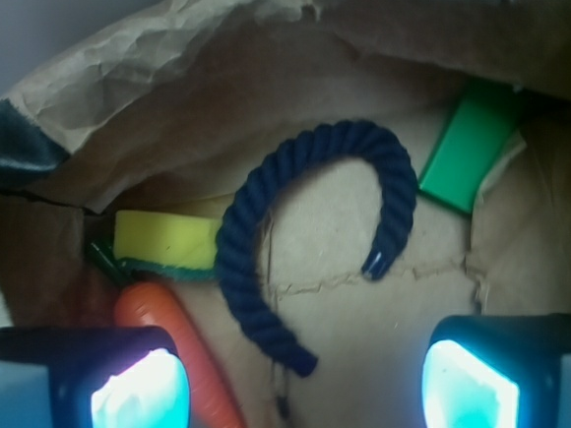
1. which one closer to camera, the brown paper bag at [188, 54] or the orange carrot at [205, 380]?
brown paper bag
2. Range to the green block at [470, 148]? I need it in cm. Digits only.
15.5
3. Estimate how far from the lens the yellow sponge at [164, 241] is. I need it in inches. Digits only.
5.8
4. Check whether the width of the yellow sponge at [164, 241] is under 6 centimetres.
Yes
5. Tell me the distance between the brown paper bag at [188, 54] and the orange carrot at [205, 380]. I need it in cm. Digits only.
13.7
